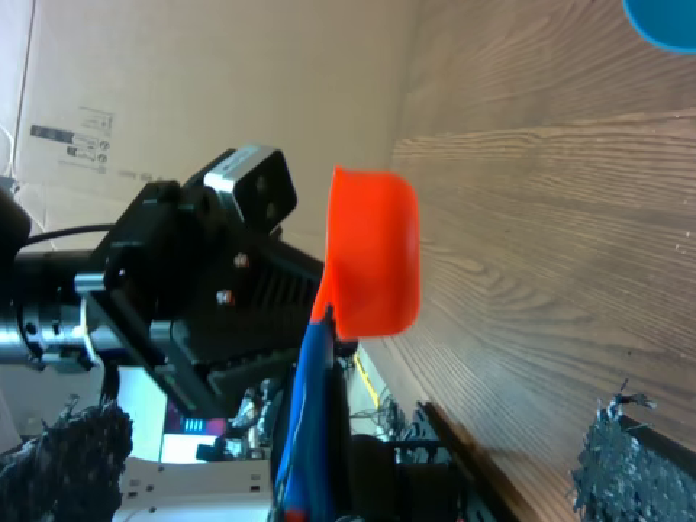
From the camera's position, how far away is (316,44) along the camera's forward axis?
89.5cm

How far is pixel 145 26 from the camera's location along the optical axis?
0.83m

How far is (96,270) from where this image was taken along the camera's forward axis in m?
0.17

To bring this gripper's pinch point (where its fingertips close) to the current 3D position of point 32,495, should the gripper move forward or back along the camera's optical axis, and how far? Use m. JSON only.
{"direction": "back", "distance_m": 0.026}

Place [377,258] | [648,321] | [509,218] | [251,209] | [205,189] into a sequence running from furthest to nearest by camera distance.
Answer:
[509,218], [648,321], [251,209], [205,189], [377,258]

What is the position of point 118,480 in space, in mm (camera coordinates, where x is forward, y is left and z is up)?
(93, 45, -43)

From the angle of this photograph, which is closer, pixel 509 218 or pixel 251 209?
pixel 251 209

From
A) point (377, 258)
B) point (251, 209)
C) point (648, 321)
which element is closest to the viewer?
point (377, 258)

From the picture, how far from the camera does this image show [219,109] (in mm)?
887

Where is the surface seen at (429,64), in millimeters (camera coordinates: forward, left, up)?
(823, -145, 347)

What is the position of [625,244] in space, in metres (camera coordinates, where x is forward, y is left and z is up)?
(0.353, -0.213, 0.013)

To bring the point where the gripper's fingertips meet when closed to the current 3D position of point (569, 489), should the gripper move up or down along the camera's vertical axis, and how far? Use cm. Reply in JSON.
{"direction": "down", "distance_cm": 14.9}

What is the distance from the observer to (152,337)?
180mm

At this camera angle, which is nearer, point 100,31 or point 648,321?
point 648,321

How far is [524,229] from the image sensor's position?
48.2 cm

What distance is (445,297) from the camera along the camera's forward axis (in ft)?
2.07

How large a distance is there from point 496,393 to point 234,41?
29.70 inches

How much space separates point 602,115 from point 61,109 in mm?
862

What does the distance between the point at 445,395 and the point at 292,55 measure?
0.67m

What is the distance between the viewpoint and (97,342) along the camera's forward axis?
201 mm

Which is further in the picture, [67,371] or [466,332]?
[466,332]

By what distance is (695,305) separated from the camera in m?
0.29

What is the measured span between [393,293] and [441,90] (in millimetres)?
678

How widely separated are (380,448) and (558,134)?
353 millimetres

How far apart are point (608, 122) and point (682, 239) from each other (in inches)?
5.14

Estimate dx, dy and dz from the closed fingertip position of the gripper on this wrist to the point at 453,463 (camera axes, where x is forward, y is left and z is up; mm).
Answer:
(401, -109, -180)

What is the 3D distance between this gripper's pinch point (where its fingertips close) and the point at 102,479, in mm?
48
